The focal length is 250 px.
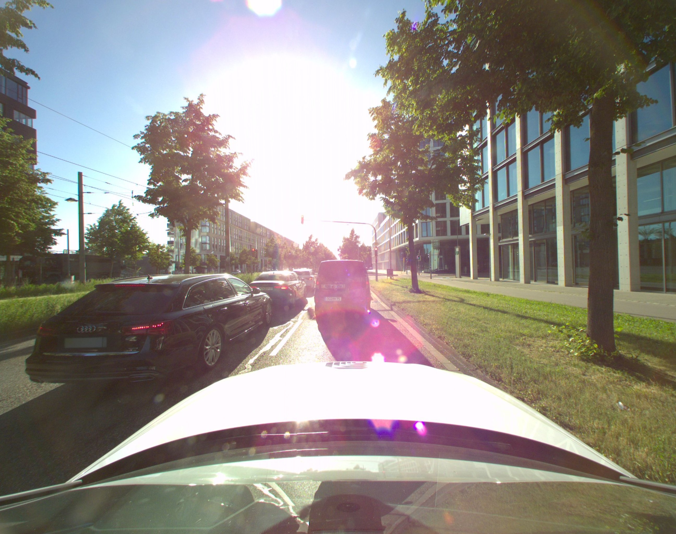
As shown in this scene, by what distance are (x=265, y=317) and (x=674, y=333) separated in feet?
29.4

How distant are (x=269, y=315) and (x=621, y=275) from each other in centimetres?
1781

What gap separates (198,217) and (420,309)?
44.6 ft

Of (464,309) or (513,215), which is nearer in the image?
(464,309)

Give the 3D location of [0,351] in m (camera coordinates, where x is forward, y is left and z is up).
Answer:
(4.82, 6.53, -1.62)

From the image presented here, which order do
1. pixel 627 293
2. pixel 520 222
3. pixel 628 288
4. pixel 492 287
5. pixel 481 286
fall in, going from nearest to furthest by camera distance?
pixel 627 293, pixel 628 288, pixel 492 287, pixel 481 286, pixel 520 222

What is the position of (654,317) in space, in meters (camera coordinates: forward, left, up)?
(7.13, -8.79, -1.44)

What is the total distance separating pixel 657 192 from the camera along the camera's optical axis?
1325 centimetres

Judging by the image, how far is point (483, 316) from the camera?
22.7ft

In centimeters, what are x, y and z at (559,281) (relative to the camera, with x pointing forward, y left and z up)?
(1701, -1458, -107)

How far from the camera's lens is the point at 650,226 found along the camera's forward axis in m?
13.6

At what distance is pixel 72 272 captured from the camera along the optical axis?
31.1m

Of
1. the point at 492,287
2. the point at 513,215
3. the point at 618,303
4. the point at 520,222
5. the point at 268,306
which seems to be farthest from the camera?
the point at 513,215

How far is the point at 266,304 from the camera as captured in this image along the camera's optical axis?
6.55m

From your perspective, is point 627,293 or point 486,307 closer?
point 486,307

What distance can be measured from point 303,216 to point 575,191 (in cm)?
2118

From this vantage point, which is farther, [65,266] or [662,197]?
[65,266]

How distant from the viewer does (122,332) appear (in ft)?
9.36

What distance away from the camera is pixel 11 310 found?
6.96m

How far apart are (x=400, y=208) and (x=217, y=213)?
1147 cm

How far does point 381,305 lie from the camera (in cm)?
1019

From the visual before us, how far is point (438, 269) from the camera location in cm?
5296

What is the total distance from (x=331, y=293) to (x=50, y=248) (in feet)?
118
